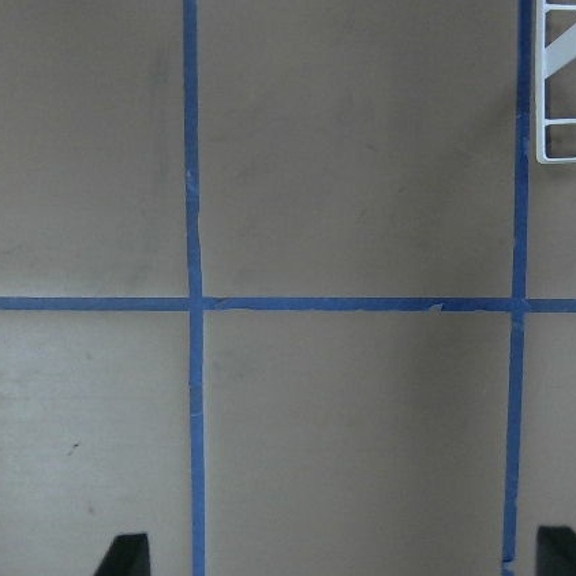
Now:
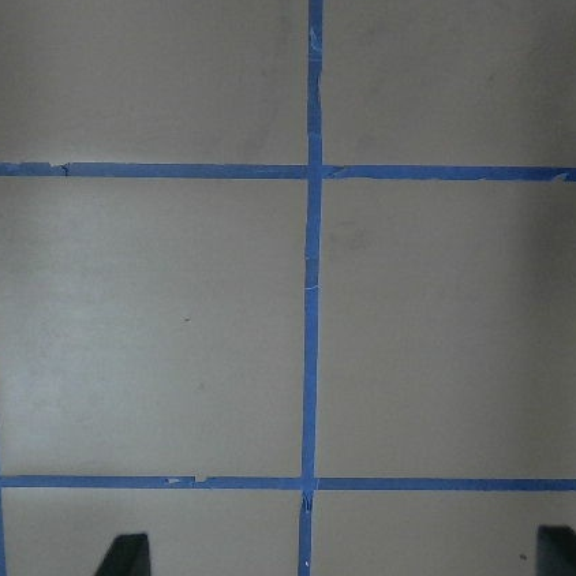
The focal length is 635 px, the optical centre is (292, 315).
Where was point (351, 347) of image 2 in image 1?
[237, 472]
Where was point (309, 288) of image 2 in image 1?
[194, 415]
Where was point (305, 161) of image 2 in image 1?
[186, 294]
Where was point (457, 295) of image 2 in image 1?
[341, 422]
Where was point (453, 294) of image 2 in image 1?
[336, 420]
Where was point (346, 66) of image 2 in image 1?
[222, 205]
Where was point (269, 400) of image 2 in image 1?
[158, 525]
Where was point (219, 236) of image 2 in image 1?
[105, 365]
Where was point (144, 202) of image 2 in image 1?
[32, 333]
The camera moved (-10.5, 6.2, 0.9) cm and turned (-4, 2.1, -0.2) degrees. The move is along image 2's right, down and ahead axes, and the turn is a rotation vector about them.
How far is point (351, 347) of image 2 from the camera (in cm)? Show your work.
Same point in image 1: (237, 472)
Lens distortion: small
Corrected for the turn = (237, 472) rotated by (4, -2.1, 0.2) degrees = (214, 426)
Disparity in x = 214 - 351 = -137 px
Pixels from centre = 214 - 292 = -78 px
Depth = (focal length * move right - pixels from centre * move ahead) / disparity = (635 * (-10.5) - (-78) * 0.9) / (-137) = (-6667.5 - (-70.2)) / (-137) = -6597.3 / (-137) = 48.2 cm
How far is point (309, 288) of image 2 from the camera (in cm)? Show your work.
Same point in image 1: (194, 415)
Lens distortion: small
Corrected for the turn = (194, 415) rotated by (4, -2.1, 0.2) degrees = (171, 370)
Disparity in x = 171 - 309 = -138 px
Pixels from centre = 171 - 292 = -121 px
Depth = (focal length * move right - pixels from centre * move ahead) / disparity = (635 * (-10.5) - (-121) * 0.9) / (-138) = (-6667.5 - (-108.9)) / (-138) = -6558.6 / (-138) = 47.5 cm
